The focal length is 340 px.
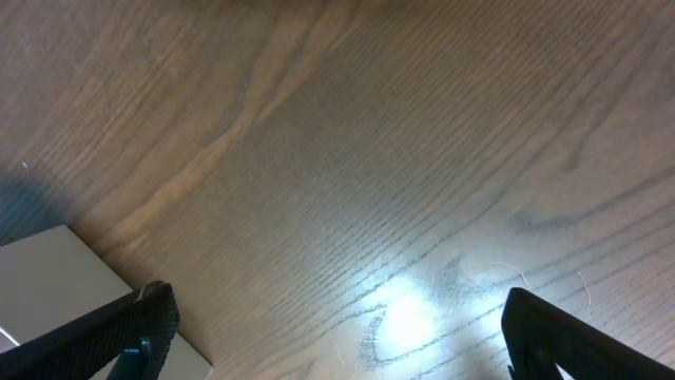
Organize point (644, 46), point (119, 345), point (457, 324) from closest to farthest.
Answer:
point (119, 345)
point (644, 46)
point (457, 324)

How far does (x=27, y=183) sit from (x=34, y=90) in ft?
0.269

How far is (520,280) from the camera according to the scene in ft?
0.877

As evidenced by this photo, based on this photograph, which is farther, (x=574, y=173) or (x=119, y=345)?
(x=574, y=173)

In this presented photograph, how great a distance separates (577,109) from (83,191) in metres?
0.396

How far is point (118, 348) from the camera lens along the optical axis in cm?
7.4

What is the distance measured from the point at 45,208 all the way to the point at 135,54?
16.5 cm

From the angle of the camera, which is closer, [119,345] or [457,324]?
[119,345]

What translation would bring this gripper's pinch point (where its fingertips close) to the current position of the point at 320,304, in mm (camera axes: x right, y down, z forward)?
(-12, 64, 197)

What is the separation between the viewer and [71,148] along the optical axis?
287mm

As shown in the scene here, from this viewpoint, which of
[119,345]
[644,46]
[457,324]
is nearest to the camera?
[119,345]

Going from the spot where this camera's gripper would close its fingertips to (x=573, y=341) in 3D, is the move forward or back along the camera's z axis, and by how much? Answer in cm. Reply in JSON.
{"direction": "back", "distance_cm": 3.0}

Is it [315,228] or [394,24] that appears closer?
[394,24]

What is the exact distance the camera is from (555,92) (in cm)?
23.5

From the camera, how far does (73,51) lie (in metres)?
0.269

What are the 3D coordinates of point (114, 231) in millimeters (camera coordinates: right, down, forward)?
(-194, 38, 300)

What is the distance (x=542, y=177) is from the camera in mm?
249

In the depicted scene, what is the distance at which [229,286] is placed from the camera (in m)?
0.298

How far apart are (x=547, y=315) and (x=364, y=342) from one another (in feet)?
0.810

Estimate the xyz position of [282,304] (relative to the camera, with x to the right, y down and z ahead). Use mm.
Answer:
(-45, 100, 296)

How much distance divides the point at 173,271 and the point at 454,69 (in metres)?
0.283

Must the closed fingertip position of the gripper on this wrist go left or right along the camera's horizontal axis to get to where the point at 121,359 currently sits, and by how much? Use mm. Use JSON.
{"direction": "left", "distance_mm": 51}

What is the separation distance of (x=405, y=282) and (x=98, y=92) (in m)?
0.292

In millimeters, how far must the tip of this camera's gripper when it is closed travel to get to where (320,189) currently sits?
179

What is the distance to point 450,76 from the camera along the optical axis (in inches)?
9.50

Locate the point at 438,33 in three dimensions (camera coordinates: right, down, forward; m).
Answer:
(0.072, -0.108, 0.236)

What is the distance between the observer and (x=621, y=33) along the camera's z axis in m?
0.223
